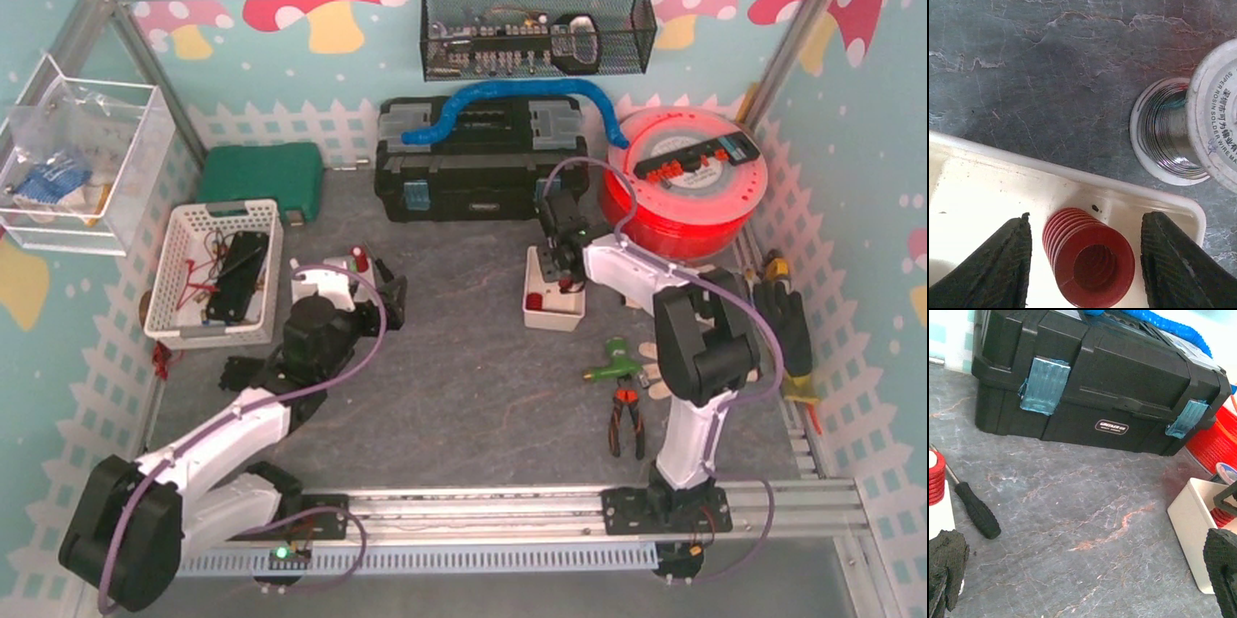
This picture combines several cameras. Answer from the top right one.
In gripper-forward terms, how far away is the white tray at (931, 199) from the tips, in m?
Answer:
0.035 m
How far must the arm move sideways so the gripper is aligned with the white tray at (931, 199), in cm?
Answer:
left 7.1 cm
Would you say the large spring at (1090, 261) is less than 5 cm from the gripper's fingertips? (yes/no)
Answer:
yes
